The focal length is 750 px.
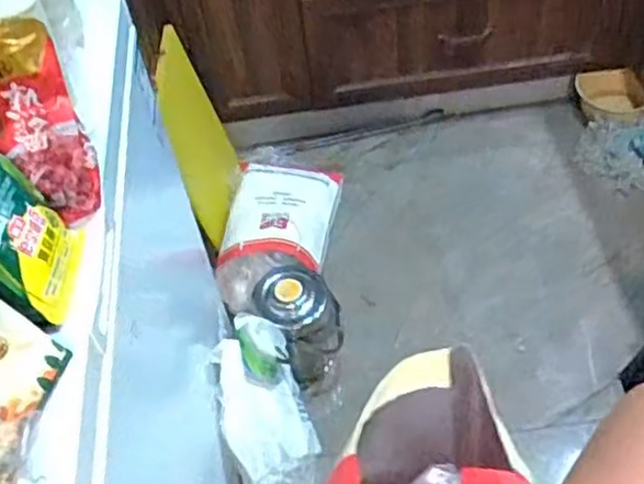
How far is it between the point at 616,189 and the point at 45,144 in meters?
1.37

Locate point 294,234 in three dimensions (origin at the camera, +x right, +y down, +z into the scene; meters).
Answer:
(-0.053, -0.015, 1.460)

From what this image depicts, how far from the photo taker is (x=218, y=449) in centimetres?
123.1

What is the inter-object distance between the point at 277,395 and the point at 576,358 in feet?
2.10

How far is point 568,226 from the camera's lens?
168.9 centimetres

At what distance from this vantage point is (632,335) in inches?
56.69

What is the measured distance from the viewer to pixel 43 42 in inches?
25.64

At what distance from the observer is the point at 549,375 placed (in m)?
1.49

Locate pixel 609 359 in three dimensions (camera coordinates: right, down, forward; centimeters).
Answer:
(54.6, 22.3, 142.9)

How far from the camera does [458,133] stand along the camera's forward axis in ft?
5.97

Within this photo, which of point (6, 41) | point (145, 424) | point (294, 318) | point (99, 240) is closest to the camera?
point (6, 41)

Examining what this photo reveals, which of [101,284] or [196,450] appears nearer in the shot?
[101,284]

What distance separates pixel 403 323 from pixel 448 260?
0.19 m

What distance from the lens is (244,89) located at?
1.69 m

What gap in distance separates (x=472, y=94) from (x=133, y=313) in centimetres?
100.5

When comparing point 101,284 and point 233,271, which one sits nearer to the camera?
point 101,284

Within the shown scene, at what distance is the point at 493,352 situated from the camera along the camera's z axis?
1.56 metres

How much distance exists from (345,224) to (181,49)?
20.16 inches

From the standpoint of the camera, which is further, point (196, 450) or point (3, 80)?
point (196, 450)

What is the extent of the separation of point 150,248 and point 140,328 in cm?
16.0

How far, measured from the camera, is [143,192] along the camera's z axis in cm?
128.9

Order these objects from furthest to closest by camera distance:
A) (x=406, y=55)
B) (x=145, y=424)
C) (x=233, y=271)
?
(x=406, y=55) → (x=233, y=271) → (x=145, y=424)

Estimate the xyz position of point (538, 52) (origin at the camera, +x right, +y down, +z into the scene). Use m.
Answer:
(0.501, -0.440, 1.747)
